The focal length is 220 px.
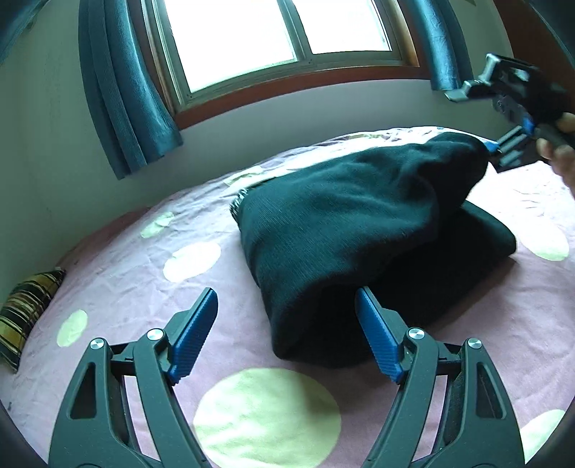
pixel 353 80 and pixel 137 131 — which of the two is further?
pixel 353 80

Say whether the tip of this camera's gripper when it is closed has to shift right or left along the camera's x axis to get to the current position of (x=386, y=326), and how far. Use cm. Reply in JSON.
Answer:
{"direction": "right", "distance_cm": 4.1}

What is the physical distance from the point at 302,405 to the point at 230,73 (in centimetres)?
101.4

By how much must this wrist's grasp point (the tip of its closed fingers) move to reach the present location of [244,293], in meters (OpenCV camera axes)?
(-0.050, 0.033, 0.122)

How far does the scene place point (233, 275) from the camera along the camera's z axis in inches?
11.34

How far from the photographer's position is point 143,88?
49.8 cm

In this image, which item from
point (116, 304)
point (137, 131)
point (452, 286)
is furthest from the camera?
point (137, 131)

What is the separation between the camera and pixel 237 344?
192mm

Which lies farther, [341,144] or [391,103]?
[391,103]

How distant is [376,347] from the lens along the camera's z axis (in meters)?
0.083

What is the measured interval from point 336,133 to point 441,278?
2.615 feet

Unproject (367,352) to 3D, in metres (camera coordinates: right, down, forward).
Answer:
(0.064, 0.093, 0.151)

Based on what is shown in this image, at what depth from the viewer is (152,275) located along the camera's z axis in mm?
335

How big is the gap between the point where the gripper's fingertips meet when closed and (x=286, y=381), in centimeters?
8.7

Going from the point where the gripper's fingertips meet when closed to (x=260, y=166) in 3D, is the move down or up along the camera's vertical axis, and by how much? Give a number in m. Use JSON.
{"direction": "up", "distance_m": 0.238}

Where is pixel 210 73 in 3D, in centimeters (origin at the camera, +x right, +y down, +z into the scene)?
(-31.3, -66.6, 69.2)

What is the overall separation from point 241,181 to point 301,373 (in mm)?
514

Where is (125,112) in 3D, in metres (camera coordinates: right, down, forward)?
(-0.500, -0.381, 0.470)

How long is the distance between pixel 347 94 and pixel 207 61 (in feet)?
1.971

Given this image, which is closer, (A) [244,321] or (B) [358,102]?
(A) [244,321]

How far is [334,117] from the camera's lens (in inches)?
31.24

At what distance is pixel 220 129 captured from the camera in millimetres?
733

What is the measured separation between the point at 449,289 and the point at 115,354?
24.7 cm

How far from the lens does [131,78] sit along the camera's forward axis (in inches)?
17.43

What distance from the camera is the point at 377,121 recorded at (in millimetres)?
826

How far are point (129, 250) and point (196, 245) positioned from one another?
0.769ft

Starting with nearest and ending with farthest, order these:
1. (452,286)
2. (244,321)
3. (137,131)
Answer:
1. (452,286)
2. (244,321)
3. (137,131)
